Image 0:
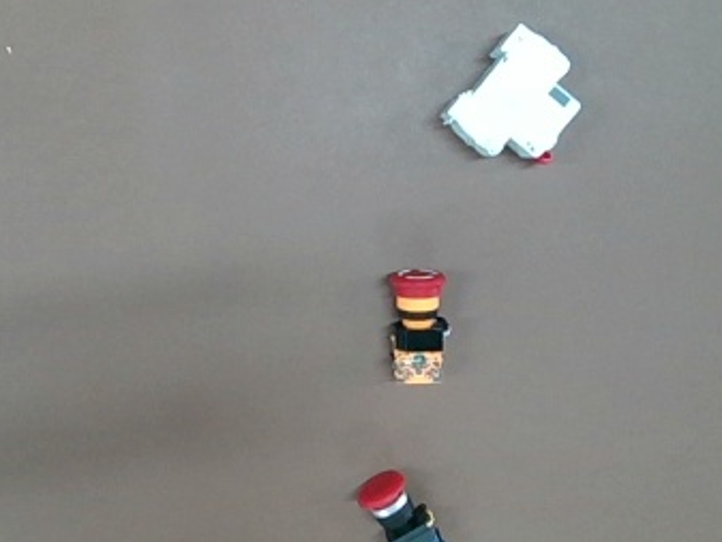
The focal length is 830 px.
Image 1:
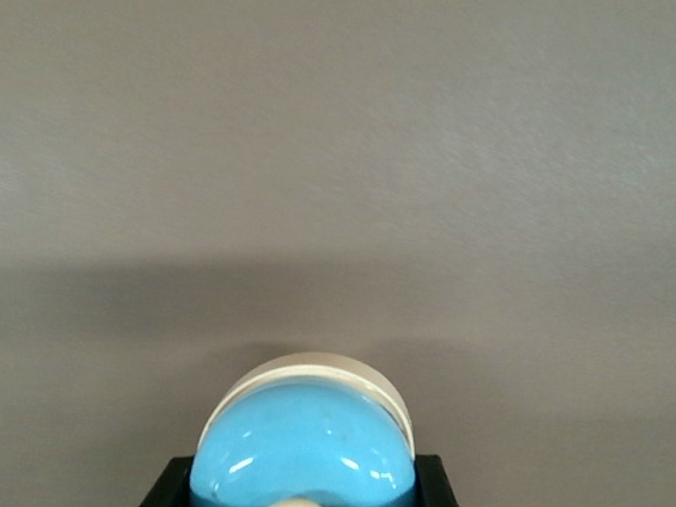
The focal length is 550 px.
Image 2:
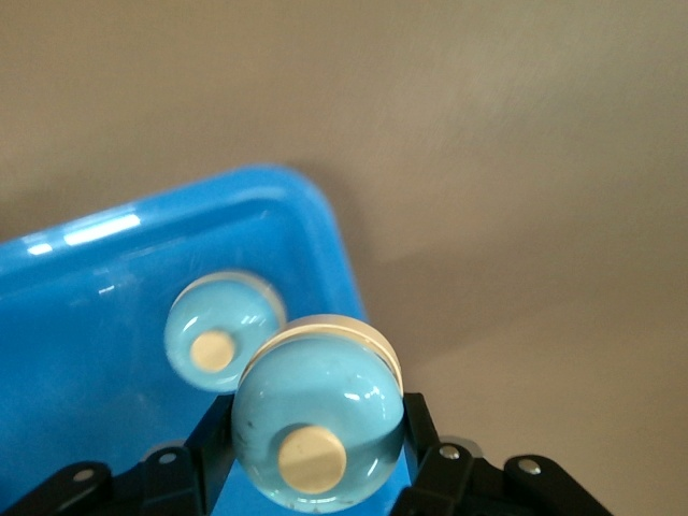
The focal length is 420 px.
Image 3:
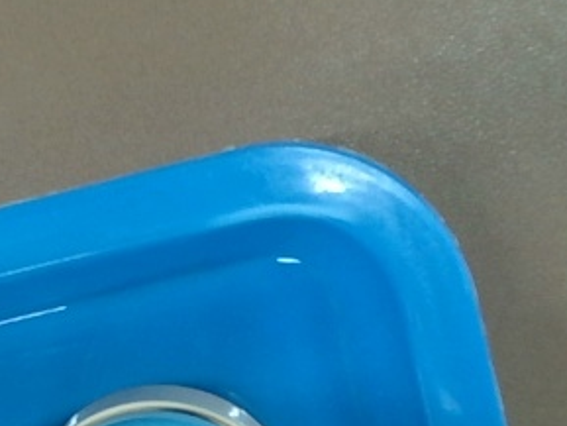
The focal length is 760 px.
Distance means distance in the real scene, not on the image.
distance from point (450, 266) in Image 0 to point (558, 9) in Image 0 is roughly 187 mm
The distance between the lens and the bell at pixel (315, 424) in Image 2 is 120 mm.
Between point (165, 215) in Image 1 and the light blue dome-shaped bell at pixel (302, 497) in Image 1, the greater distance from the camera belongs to point (165, 215) in Image 1.
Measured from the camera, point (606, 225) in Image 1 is 197 mm away.
